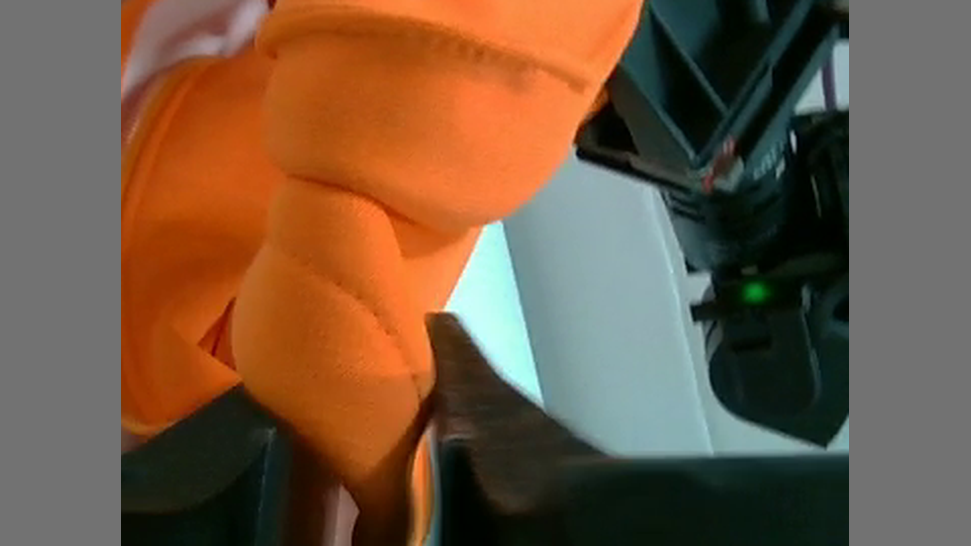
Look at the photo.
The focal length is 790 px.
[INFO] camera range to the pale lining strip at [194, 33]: 288 millimeters
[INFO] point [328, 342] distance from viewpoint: 102 millimeters
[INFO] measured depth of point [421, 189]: 119 millimeters
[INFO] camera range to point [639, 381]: 814 millimeters
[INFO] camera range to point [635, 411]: 814 millimeters
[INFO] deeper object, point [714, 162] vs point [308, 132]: Point [714, 162]
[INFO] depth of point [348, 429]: 102 millimeters
